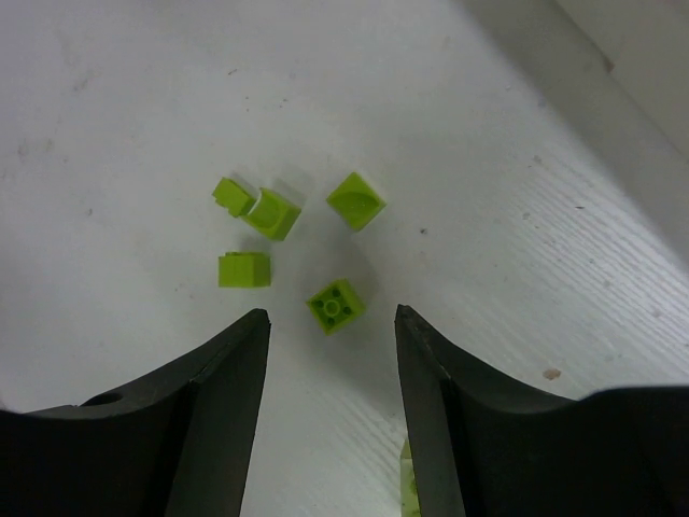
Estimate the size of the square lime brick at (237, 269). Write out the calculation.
Physical size ≈ 2.1 cm
Edges: (219, 269), (269, 269)
Size in pixels = 269 - 219 = 50 px
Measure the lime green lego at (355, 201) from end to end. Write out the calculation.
Physical size ≈ 1.8 cm
Edges: (340, 185), (372, 219)
Size in pixels = √((372 - 340)² + (219 - 185)²) = 47 px
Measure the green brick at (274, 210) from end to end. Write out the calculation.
Physical size ≈ 1.7 cm
Edges: (261, 232), (283, 197)
Size in pixels = √((283 - 261)² + (232 - 197)²) = 41 px
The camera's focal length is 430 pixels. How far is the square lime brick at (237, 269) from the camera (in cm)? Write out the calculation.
Distance from the camera = focal length × physical size / size in pixels = 430 × 2.1 / 50 = 18.1 cm
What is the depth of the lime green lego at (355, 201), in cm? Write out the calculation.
Distance from the camera = focal length × physical size / size in pixels = 430 × 1.8 / 47 = 16.5 cm
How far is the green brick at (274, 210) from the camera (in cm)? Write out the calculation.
Distance from the camera = focal length × physical size / size in pixels = 430 × 1.7 / 41 = 17.8 cm
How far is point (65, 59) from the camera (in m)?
0.212
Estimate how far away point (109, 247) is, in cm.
20.6
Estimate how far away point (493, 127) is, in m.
0.159
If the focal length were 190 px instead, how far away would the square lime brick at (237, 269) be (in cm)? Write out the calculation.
Distance from the camera = focal length × physical size / size in pixels = 190 × 2.1 / 50 = 8.0 cm
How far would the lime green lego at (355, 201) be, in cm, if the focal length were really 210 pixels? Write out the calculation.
Distance from the camera = focal length × physical size / size in pixels = 210 × 1.8 / 47 = 8.0 cm
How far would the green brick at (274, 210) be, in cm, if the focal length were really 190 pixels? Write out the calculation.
Distance from the camera = focal length × physical size / size in pixels = 190 × 1.7 / 41 = 7.9 cm
